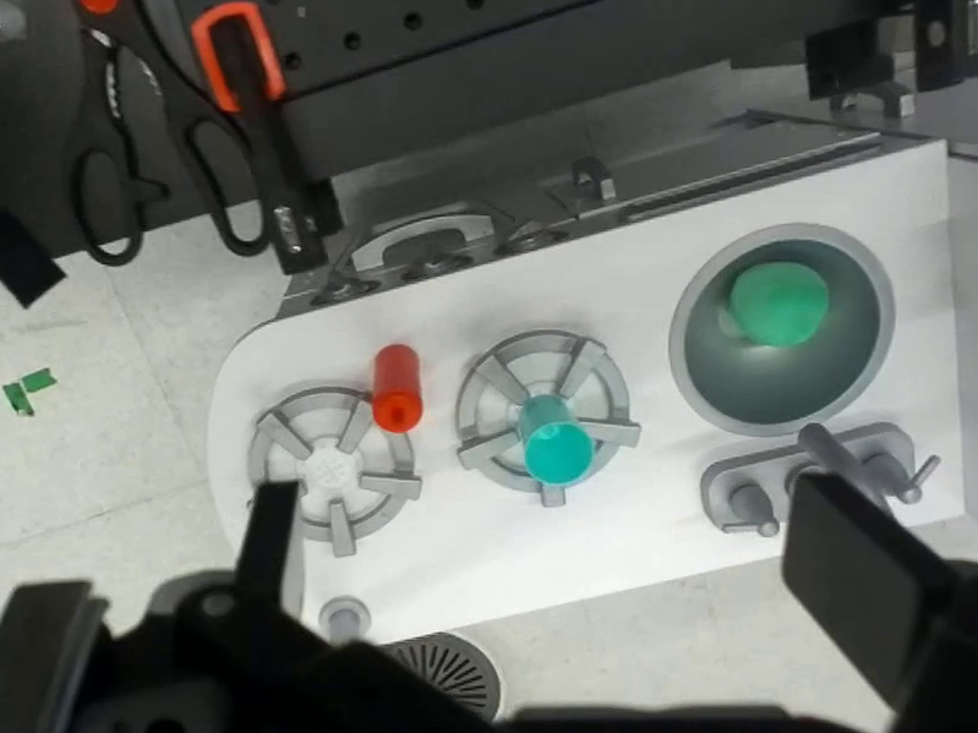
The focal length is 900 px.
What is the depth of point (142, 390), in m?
1.236
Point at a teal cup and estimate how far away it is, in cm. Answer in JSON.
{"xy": [558, 449], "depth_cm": 64.7}
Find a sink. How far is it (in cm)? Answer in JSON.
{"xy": [884, 333], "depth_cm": 69.6}
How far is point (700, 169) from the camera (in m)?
0.766
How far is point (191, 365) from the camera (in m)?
1.221
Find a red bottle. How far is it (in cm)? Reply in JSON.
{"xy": [397, 382], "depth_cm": 64.6}
